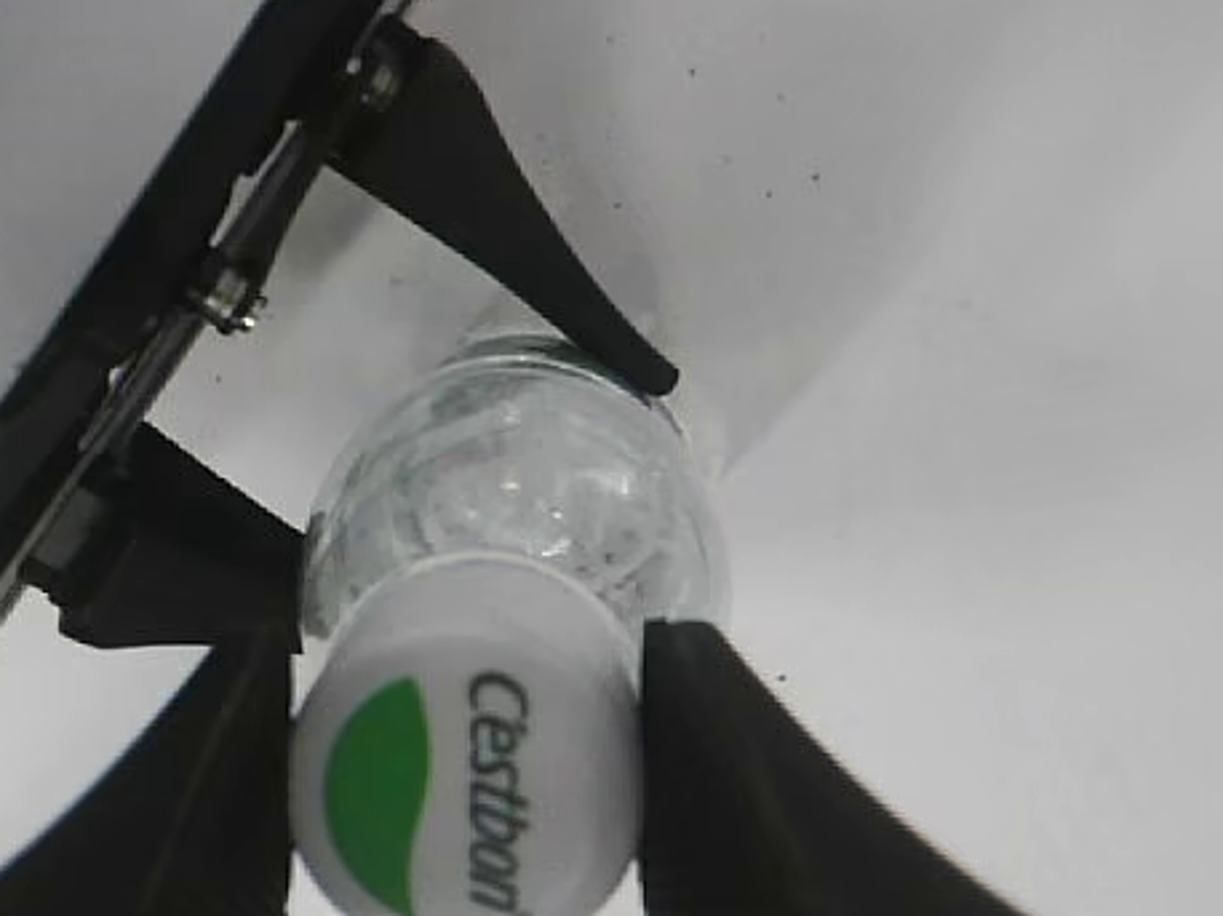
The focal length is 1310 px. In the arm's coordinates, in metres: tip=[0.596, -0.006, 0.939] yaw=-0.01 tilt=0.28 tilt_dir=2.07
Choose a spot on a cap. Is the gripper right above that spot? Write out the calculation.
Cap: at (465, 791)
Where the gripper would land: (471, 722)
Gap right in the image ≈ 0.001 m
Gap up in the image ≈ -0.001 m
Image right, in the arm's axes = (cos(yaw), sin(yaw)) = (cos(-0.01), sin(-0.01)) = (1.000, -0.010)
Image up, in the arm's axes = (-sin(yaw), cos(yaw)) = (0.010, 1.000)
Move = gap right × image right + gap up × image up = 0.001 × (1.000, -0.010) + (-0.001) × (0.010, 1.000) = (0.001, -0.001) m
Goal = tip + move = (0.596, -0.006) + (0.001, -0.001) = (0.597, -0.007) m
Distance to move = √(0.001² + (-0.001)²) = 0.001 m
Lined up (within 0.02 m)? 0.001 < 0.02, so yes
